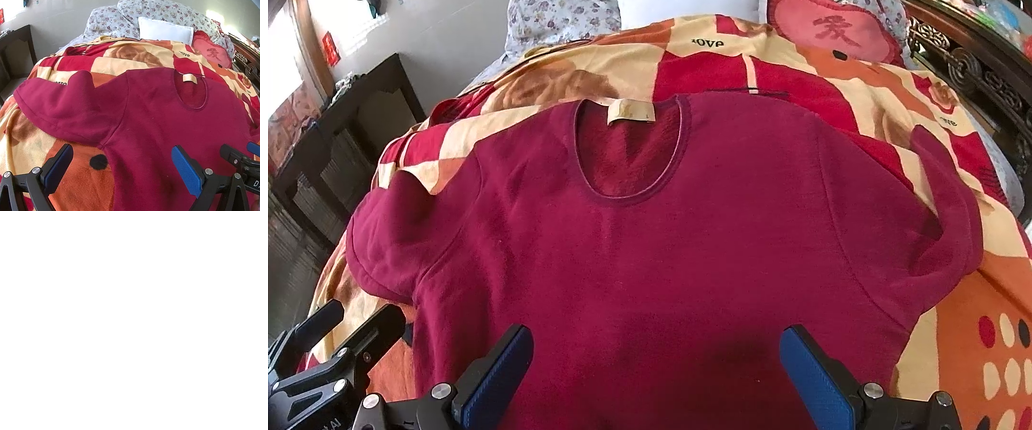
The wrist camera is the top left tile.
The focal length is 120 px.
**Question:** how far apart the surface at (55, 77) and the shirt seen at (162, 122)
Answer in inches.
**Answer:** approx. 12.0 in

**Question:** Estimate the distance between the camera and the shirt seen at (162, 122). Answer in inches.
**Answer:** approx. 8.8 in

**Question:** Depth-wise, the surface at (78, 127) or the surface at (55, 77): which comes first?
**Answer:** the surface at (78, 127)

**Question:** What's farther from the viewpoint: the surface at (96, 17) or the surface at (156, 143)?
**Answer:** the surface at (96, 17)

**Question:** how about the surface at (57, 133), is it farther than 10 in from the camera
Yes or no?
**Answer:** no

**Question:** Give the 3D distance separating the surface at (156, 143) and the surface at (96, 17). Answer in inches.
**Answer:** approx. 37.4 in

